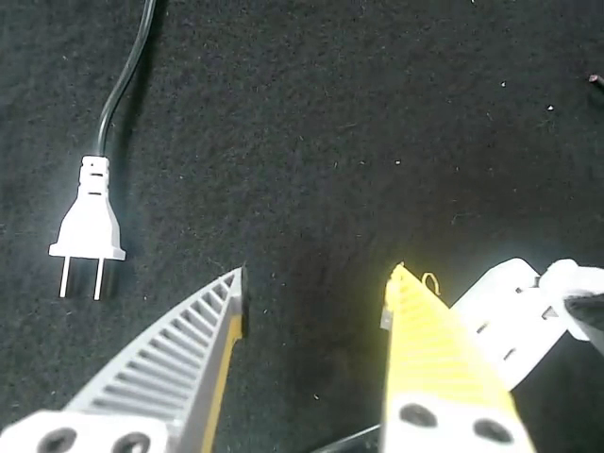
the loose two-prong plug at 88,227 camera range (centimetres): 15.3
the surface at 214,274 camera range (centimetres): 16.4
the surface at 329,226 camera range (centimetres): 17.1
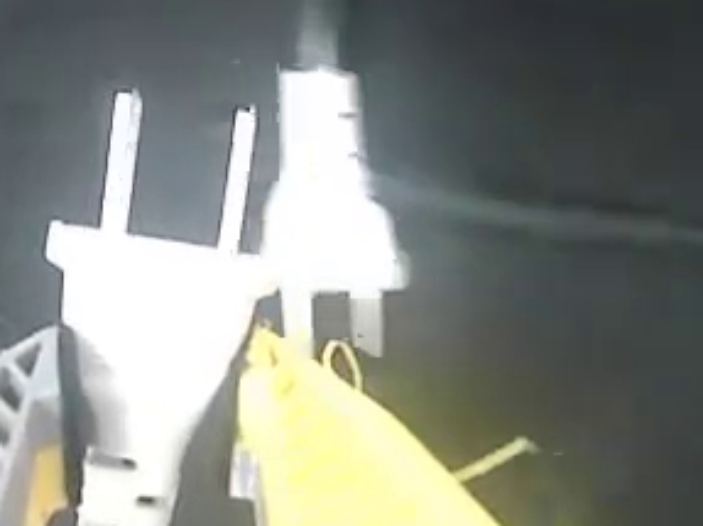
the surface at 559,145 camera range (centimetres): 20.3
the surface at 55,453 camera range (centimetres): 11.1
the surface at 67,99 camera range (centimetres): 19.8
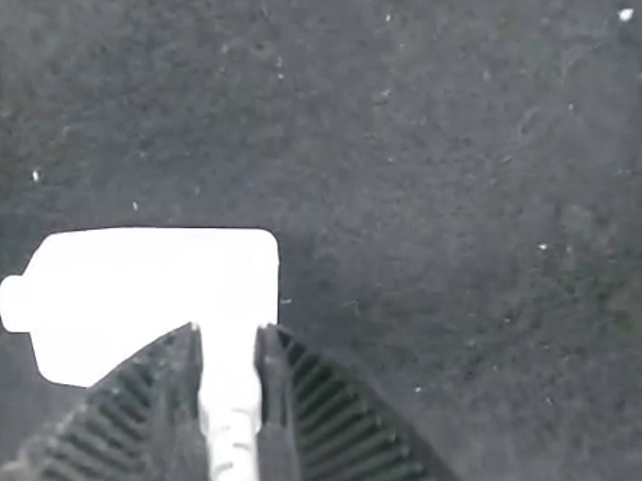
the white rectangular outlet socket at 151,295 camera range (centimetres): 13.4
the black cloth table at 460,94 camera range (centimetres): 12.2
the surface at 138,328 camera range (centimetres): 13.6
